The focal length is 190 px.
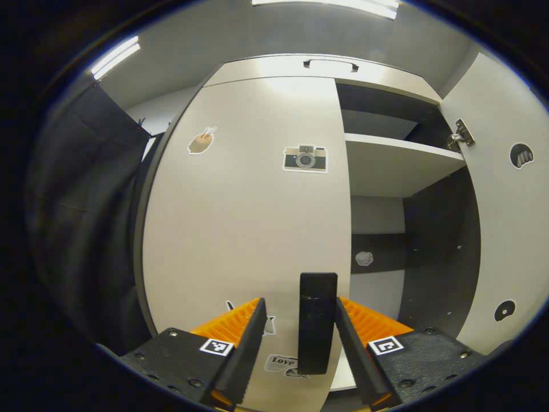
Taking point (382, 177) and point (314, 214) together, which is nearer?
point (314, 214)

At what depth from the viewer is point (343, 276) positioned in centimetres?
16.1

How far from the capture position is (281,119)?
0.741 ft

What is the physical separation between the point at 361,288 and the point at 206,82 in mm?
718

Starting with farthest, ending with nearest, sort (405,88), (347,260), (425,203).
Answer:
1. (425,203)
2. (405,88)
3. (347,260)

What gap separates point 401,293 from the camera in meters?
0.40

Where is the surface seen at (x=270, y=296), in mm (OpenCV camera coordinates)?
(-7, 105, 167)

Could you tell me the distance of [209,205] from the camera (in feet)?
0.67

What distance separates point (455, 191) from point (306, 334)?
1.190 feet

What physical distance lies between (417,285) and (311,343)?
391mm

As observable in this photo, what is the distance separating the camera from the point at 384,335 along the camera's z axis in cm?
6.3

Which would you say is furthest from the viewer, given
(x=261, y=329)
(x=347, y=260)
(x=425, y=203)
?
(x=425, y=203)

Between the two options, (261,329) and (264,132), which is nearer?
(261,329)

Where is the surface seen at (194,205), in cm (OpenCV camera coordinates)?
(-9.8, -0.2, 20.7)

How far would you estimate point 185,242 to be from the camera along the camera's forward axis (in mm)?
196

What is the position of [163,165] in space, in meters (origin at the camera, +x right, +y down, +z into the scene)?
(-0.169, -0.068, 0.233)

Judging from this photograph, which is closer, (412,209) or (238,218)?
(238,218)

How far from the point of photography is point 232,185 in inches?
8.10

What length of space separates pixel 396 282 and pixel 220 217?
52.6cm

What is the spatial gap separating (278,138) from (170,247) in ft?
0.67

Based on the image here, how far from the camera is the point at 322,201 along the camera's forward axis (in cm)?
18.5

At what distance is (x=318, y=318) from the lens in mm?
126

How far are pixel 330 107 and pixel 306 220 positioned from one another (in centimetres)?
19.0
